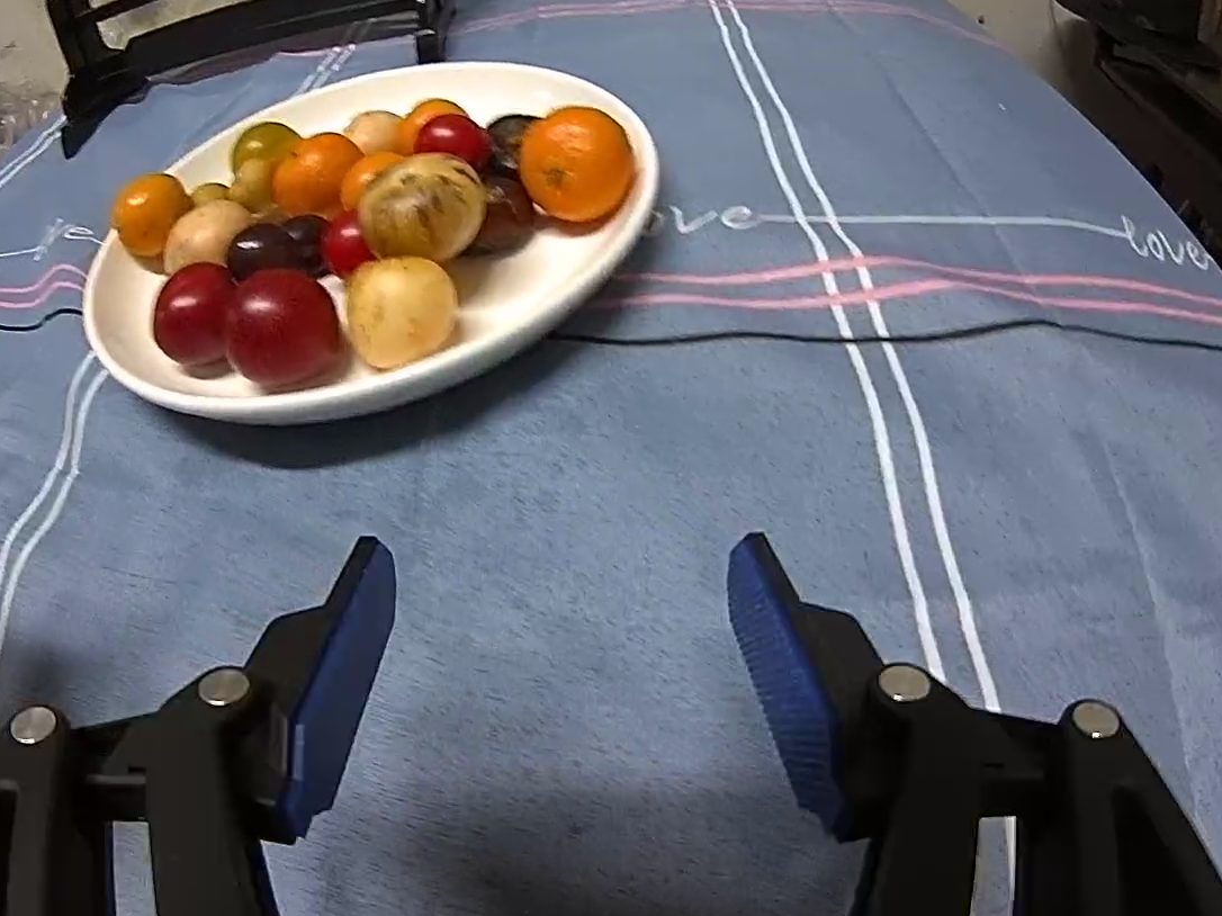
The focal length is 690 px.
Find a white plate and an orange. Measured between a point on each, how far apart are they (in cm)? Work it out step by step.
White plate: pixel (509, 287), depth ≈ 26.0 cm
Orange: pixel (577, 165), depth ≈ 25.4 cm
Difference in the image plane ≈ 5.3 cm
Depth difference = 26.0 - 25.4 = 0.6 cm
Straight-line distance = sqrt(difference in the image plane^2 + depth difference^2) = sqrt(5.3^2 + 0.6^2) = 5.3 cm
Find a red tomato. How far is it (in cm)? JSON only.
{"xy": [452, 135], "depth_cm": 27.9}
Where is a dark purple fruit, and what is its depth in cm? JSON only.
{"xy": [259, 247], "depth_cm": 23.6}
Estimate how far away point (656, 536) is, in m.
0.19
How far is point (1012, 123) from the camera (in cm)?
31.9
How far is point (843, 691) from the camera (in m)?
0.08
